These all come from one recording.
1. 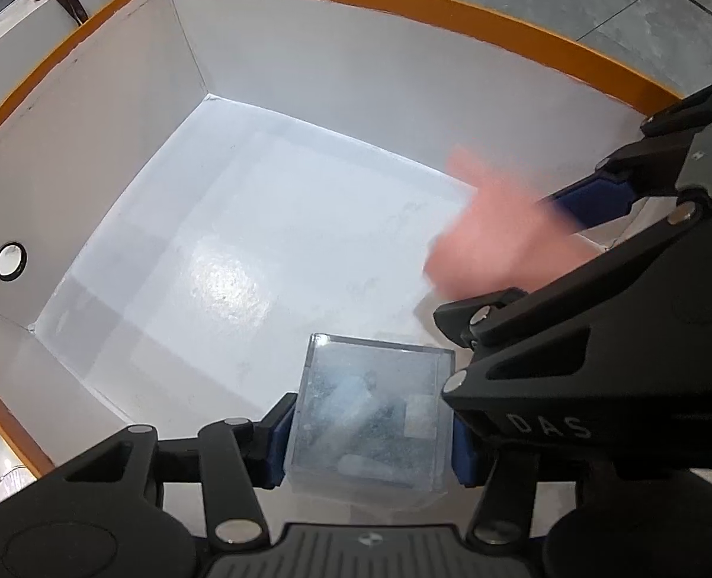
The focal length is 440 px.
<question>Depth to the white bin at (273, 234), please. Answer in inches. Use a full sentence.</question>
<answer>The camera sees the white bin at (273, 234) at a depth of 9.4 inches.</answer>
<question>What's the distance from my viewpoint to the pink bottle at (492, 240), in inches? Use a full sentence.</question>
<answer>The pink bottle at (492, 240) lies at roughly 5.3 inches from the camera.</answer>
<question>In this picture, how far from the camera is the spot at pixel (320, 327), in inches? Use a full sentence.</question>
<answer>The photo places the spot at pixel (320, 327) at a depth of 8.5 inches.</answer>
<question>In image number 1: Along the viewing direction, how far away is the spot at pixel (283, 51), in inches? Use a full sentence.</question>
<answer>The scene depth at the spot at pixel (283, 51) is 8.6 inches.</answer>
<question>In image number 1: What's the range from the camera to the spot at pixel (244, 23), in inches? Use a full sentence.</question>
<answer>The spot at pixel (244, 23) lies at roughly 8.3 inches from the camera.</answer>
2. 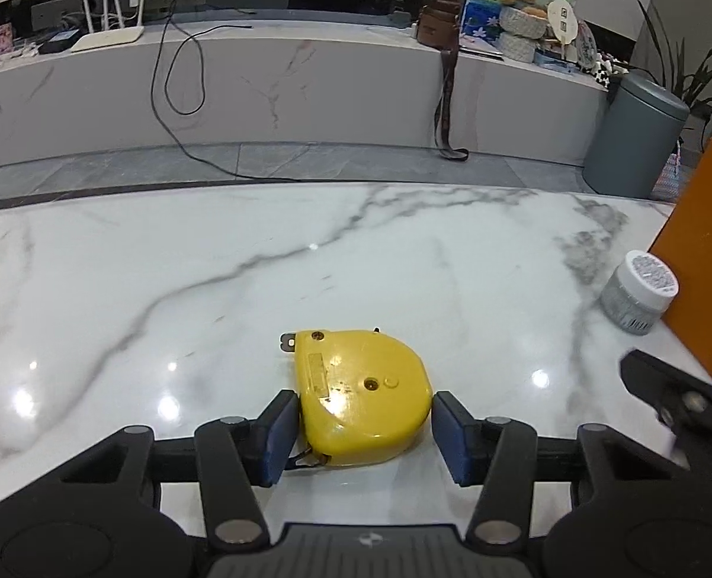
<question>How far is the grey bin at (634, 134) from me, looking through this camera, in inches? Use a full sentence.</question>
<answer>Relative to the camera, the grey bin at (634, 134) sits at a depth of 42.5 inches.</answer>
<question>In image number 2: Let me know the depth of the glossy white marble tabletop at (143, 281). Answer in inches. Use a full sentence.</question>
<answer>The glossy white marble tabletop at (143, 281) sits 8.3 inches from the camera.</answer>
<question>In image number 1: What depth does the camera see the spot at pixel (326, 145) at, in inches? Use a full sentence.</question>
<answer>Relative to the camera, the spot at pixel (326, 145) sits at a depth of 10.3 inches.</answer>
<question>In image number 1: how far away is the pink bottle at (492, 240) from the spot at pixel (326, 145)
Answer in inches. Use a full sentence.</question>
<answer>A string stretched from the spot at pixel (326, 145) to the pink bottle at (492, 240) would measure 6.3 inches.</answer>
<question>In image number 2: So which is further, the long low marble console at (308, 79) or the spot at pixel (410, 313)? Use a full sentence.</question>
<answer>When the long low marble console at (308, 79) and the spot at pixel (410, 313) are compared by camera distance, the farther is the long low marble console at (308, 79).</answer>
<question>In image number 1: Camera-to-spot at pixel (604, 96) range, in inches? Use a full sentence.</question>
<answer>The camera is separated from the spot at pixel (604, 96) by 5.7 inches.</answer>
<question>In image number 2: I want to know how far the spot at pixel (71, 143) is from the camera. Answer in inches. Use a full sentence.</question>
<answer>The distance between the camera and the spot at pixel (71, 143) comes out to 40.4 inches.</answer>
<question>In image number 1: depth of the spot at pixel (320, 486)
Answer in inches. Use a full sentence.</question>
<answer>In camera coordinates, the spot at pixel (320, 486) has a depth of 4.6 inches.</answer>
